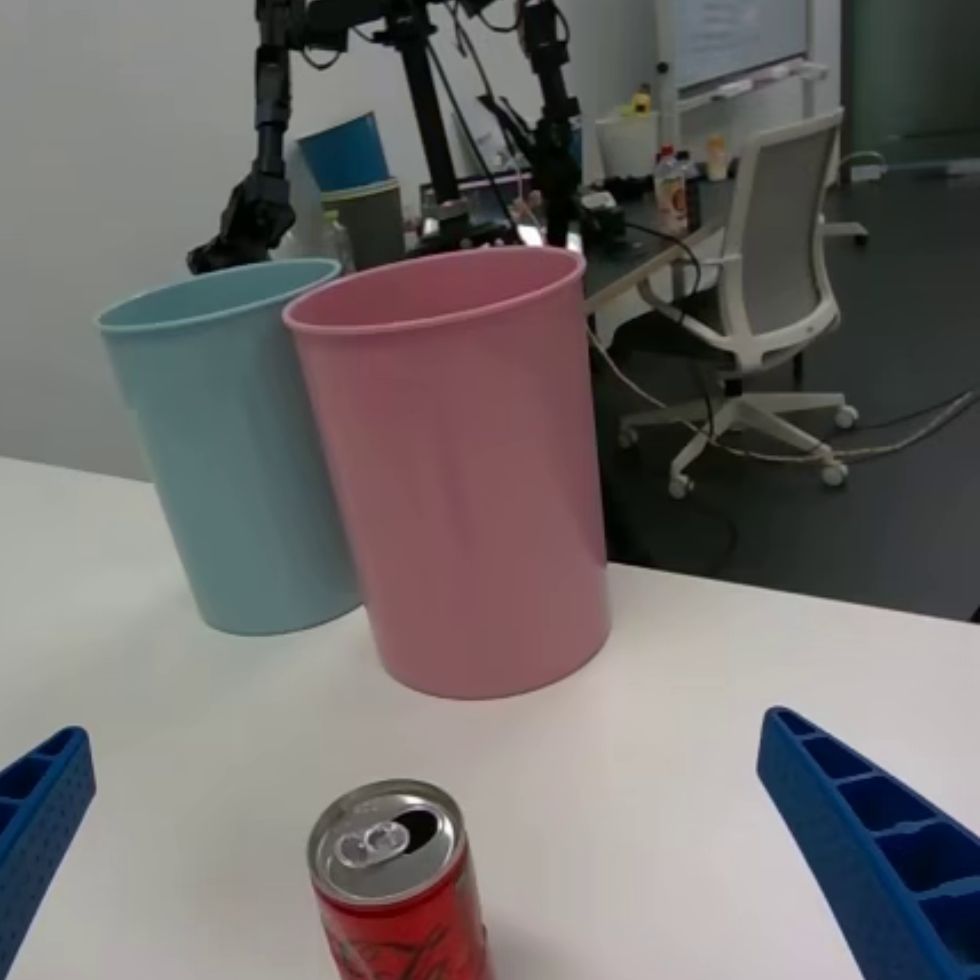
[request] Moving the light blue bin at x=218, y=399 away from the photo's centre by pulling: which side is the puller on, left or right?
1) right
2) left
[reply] 2) left
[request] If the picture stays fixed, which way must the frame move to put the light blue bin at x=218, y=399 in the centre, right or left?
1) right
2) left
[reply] 2) left
